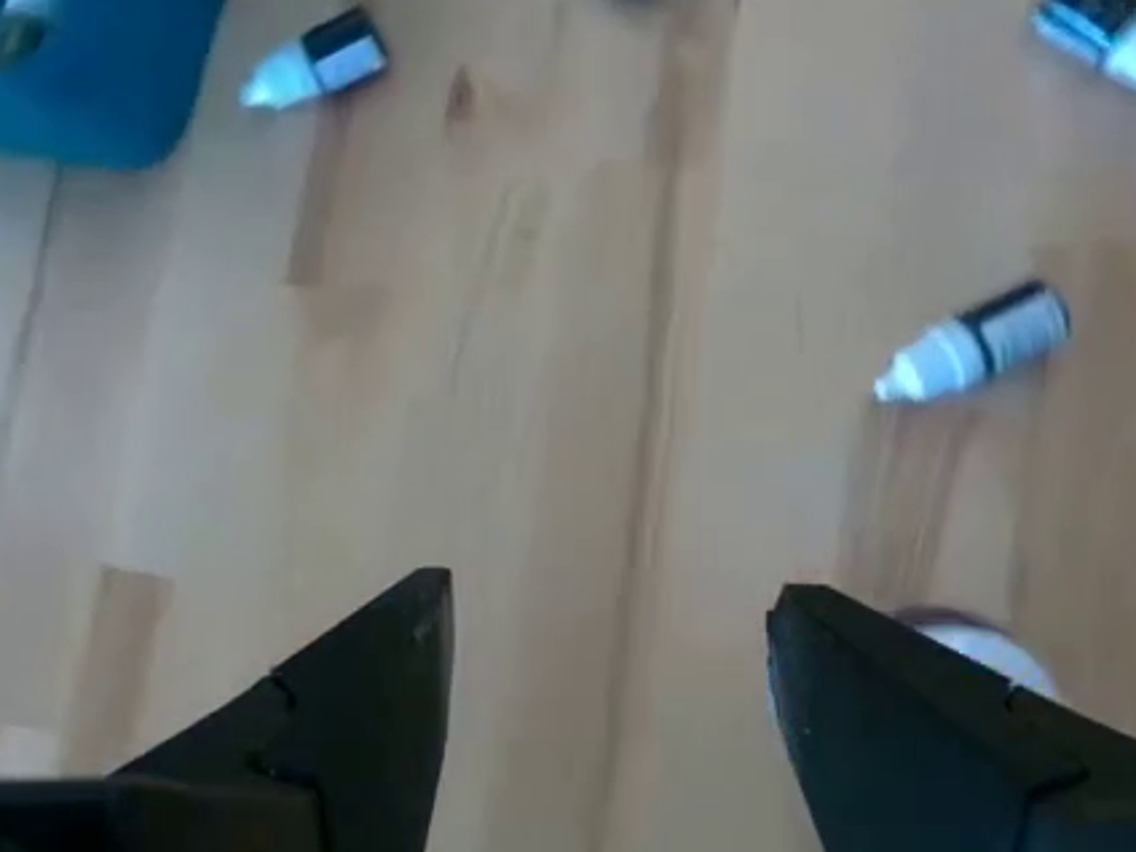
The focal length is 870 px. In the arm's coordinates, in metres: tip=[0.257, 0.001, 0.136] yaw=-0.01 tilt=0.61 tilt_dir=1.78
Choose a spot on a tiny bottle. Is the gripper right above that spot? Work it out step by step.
Tiny bottle: pixel (1008, 328)
Where the gripper would land: (651, 646)
Gap right in the picture ≈ 0.093 m
Gap up in the picture ≈ 0.077 m
Picture right, in the arm's axes = (cos(yaw), sin(yaw)) = (cos(-0.01), sin(-0.01)) = (1.000, -0.010)
Picture up, in the arm's axes = (-sin(yaw), cos(yaw)) = (0.010, 1.000)
Move = gap right × picture right + gap up × picture up = 0.093 × (1.000, -0.010) + 0.077 × (0.010, 1.000) = (0.094, 0.076) m
Goal = tip + move = (0.257, 0.001) + (0.094, 0.076) = (0.351, 0.077) m
Length of the move = √(0.094² + 0.076²) = 0.121 m
Lined up (within 0.02 m)? 0.121 ≥ 0.02, so no
